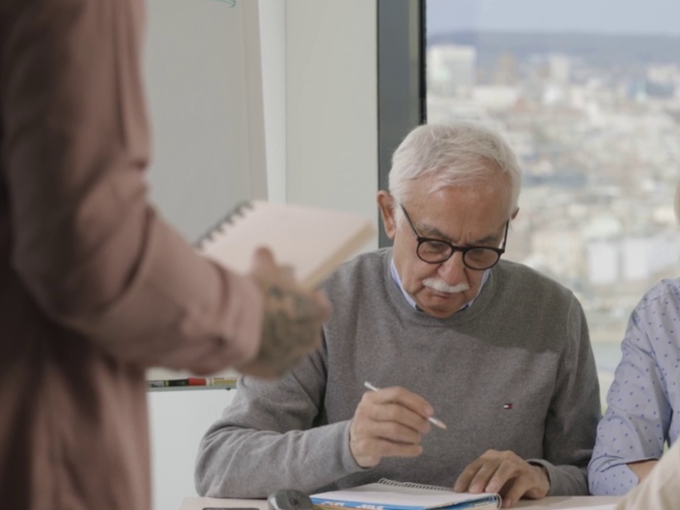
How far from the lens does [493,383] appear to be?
103 inches

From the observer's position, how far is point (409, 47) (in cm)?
365

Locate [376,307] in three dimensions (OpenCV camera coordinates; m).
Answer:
(0.08, 0.11, 2.67)

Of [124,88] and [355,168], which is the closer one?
[124,88]

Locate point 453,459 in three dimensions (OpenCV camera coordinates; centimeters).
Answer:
(24, 43, 256)

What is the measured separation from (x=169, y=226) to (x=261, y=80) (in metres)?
2.02

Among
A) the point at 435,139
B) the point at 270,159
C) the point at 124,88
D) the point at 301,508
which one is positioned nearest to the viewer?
the point at 124,88

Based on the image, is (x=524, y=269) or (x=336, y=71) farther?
(x=336, y=71)

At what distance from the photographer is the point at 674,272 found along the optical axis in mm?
3696

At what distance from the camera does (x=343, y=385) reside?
262 cm

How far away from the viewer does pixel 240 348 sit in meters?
1.11

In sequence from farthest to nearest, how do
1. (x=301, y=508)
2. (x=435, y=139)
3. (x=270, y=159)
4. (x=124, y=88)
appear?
(x=270, y=159)
(x=435, y=139)
(x=301, y=508)
(x=124, y=88)

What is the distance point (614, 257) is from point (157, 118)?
4.93 feet

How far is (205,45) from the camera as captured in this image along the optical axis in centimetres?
302

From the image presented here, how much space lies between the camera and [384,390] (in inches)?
87.5

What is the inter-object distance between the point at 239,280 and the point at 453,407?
5.02 feet

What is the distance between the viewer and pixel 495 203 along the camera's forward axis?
256 cm

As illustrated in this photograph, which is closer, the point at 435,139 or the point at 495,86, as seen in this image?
the point at 435,139

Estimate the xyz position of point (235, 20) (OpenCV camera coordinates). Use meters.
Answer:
(-0.26, -0.58, 3.05)

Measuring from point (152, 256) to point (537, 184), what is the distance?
2.78m

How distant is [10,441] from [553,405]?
1.81 m

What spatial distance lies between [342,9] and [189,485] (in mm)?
1456

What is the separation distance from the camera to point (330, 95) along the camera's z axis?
3.66 metres
